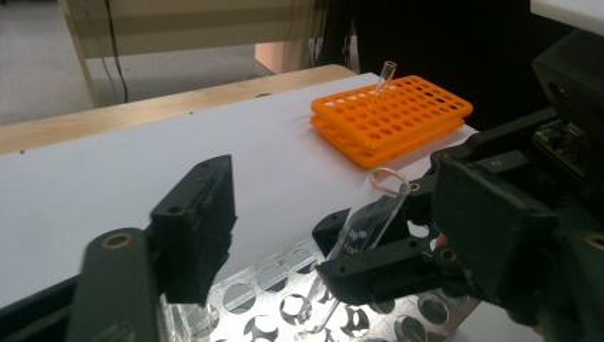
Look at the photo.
the metal rack near (285, 305) range from camera: 0.177 metres.
the spot at pixel (574, 136) depth from viewpoint: 0.119 metres.
the spot at pixel (385, 66) camera distance: 0.385 metres.
the spot at pixel (375, 94) z distance from camera: 0.460 metres.
